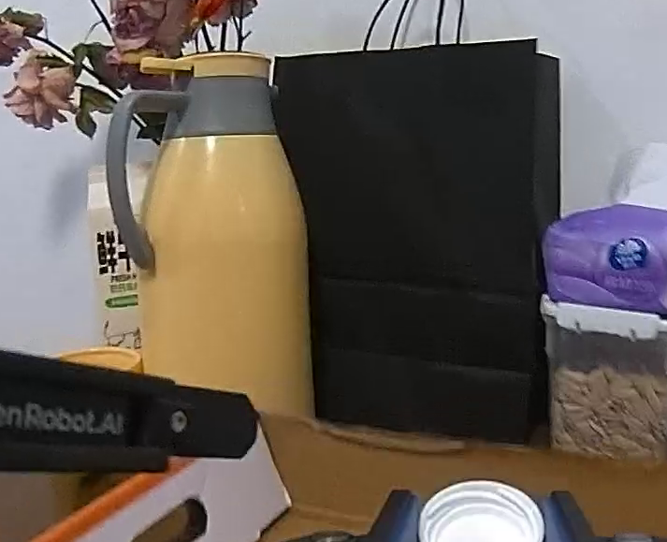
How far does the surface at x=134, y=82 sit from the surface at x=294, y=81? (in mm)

146 mm

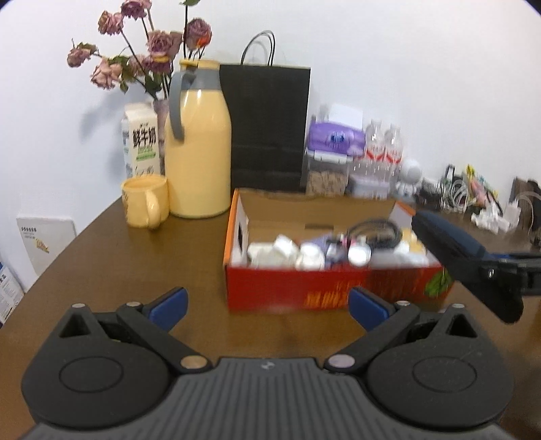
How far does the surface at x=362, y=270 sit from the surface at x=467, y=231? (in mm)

540 mm

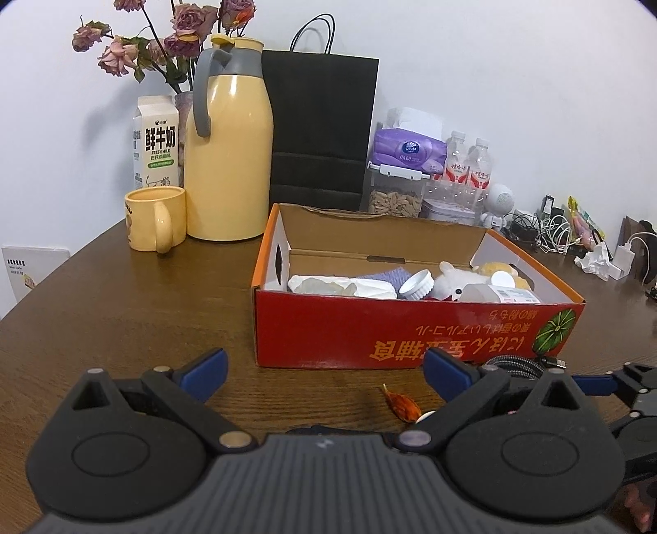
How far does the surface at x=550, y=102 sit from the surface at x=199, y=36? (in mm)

859 mm

